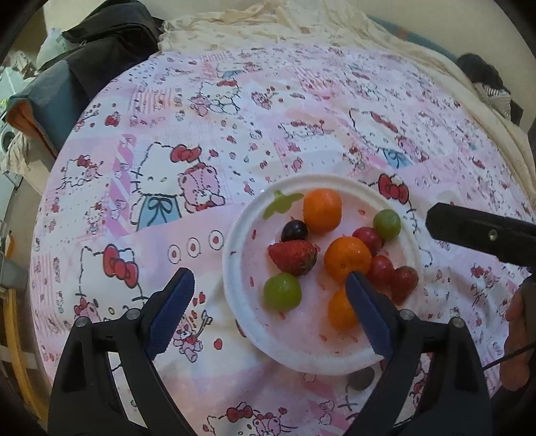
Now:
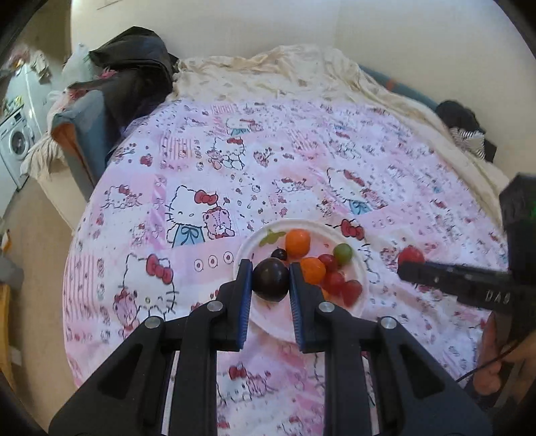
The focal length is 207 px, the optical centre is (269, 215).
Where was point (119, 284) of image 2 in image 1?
[76, 291]
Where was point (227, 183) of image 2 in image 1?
[216, 131]
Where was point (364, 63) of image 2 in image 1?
[370, 13]
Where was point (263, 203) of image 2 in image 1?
[267, 153]
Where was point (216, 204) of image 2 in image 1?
[198, 159]
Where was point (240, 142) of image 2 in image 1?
[234, 83]
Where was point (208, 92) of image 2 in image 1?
[197, 44]
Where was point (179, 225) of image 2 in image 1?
[146, 197]
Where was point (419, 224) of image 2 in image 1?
[465, 185]
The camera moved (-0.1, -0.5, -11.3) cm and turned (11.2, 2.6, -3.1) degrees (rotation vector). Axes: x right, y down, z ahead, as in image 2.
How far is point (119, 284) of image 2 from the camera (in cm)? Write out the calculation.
Same point in image 1: (76, 291)
Lens distortion: too large to triangulate
Depth ≈ 21.5 cm
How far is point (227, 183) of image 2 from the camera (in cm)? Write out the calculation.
Same point in image 1: (216, 131)
Lens distortion: too large to triangulate
Depth ≈ 38.9 cm
